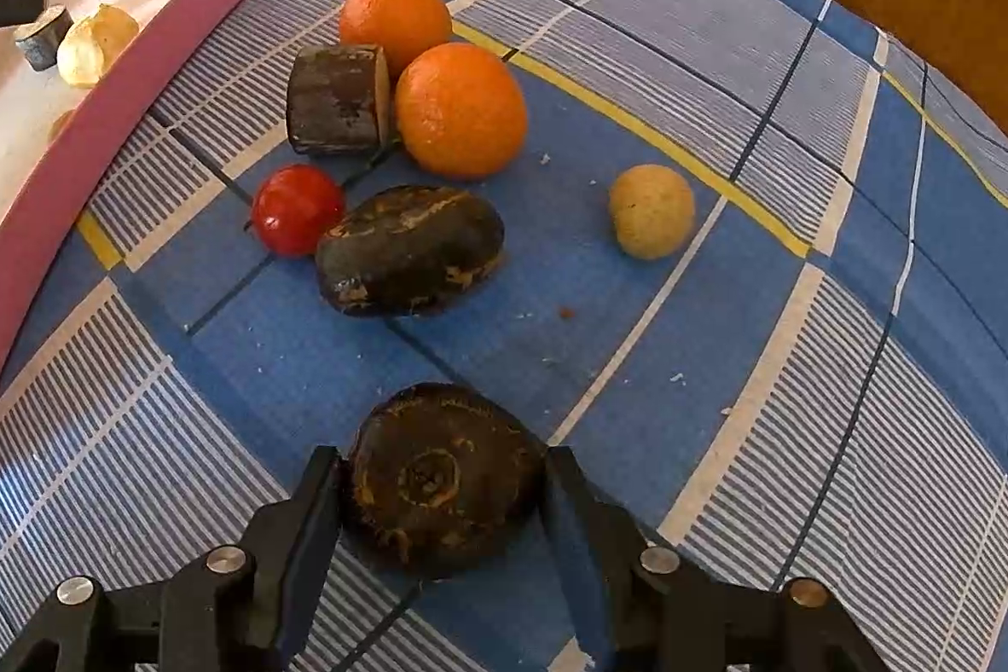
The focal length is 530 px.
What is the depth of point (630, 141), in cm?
16.6
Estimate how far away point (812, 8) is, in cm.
19.9
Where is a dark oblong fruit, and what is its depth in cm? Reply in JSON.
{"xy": [410, 251], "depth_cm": 11.1}
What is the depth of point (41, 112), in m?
0.18
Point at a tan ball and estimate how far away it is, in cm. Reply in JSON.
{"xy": [651, 211], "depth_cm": 13.6}
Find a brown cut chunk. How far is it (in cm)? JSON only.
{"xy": [338, 100], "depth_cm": 13.9}
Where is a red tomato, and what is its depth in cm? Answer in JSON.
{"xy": [297, 208], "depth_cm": 13.5}
